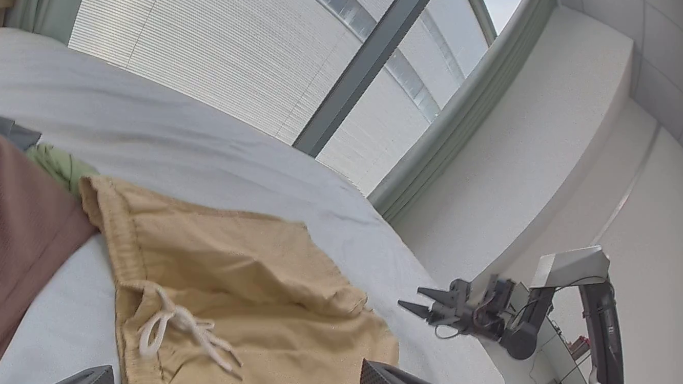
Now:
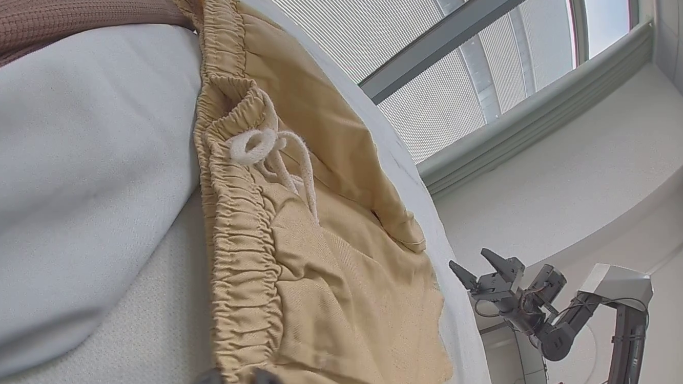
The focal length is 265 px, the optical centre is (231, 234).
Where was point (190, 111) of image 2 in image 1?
[111, 314]
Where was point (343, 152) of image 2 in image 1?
[242, 285]
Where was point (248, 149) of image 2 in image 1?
[150, 339]
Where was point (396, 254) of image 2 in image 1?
[325, 332]
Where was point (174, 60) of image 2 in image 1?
[91, 283]
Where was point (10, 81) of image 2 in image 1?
[6, 366]
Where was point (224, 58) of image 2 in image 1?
[126, 264]
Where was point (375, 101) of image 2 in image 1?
[317, 150]
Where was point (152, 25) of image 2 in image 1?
[71, 258]
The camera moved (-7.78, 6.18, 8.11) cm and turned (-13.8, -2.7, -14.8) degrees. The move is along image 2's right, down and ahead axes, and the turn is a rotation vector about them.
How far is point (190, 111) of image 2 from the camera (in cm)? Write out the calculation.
Match in image 1: (111, 314)
Lens distortion: too large to triangulate
Depth by eye ≈ 14.2 cm
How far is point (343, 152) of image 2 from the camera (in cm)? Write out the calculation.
Match in image 1: (242, 285)
Lens distortion: too large to triangulate
Depth by eye ≈ 21.8 cm
